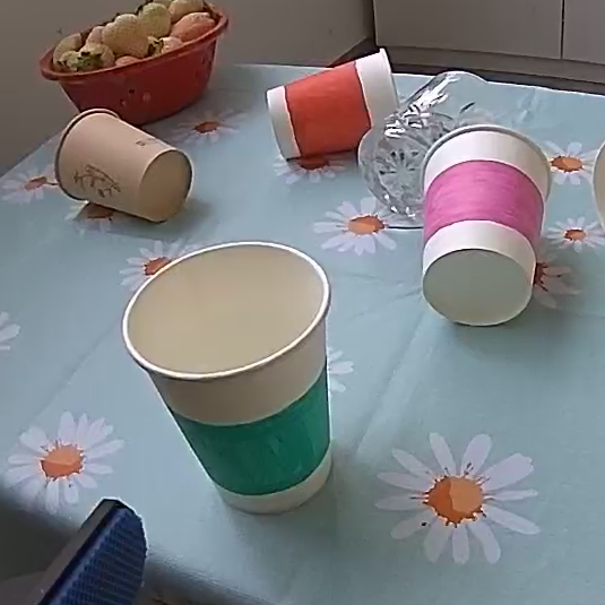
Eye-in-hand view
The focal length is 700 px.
Question: Suppose a radar at the camera lens pinged once. Would the echo off the beige cup located at (111,163) arrive after the echo off the teal-banded cup located at (231,337)?
a: no
b: yes
Answer: b

Question: Is the sign of range_to(the teal-banded cup located at (231,337)) minus range_to(the beige cup located at (111,163)) positive or negative?
a: positive
b: negative
Answer: b

Question: Sweeping across the image from its left edge, which of the beige cup located at (111,163) or the teal-banded cup located at (231,337) would the gripper draw level with first?
a: the teal-banded cup
b: the beige cup
Answer: b

Question: Suppose a toss meant for the beige cup located at (111,163) hit the teal-banded cup located at (231,337) instead. Did it go wide to the left or right of the target, as seen by the camera?
a: right
b: left
Answer: a

